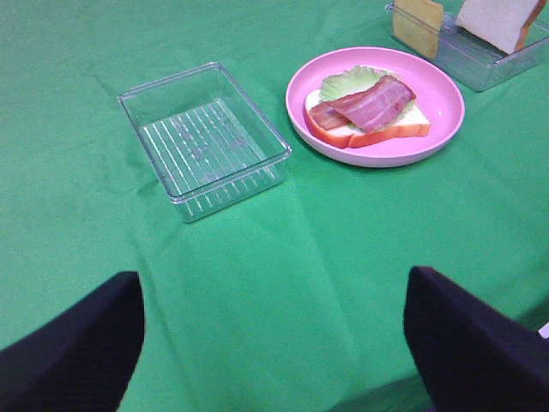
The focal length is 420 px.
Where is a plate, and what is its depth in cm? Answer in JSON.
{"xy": [437, 92], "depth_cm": 53.8}
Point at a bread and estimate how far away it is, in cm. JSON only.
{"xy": [502, 21], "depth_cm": 59.4}
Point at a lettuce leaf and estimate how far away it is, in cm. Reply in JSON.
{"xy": [357, 79], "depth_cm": 54.2}
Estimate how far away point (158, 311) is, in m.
0.377
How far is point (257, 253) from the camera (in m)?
0.412
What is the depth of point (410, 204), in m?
0.445
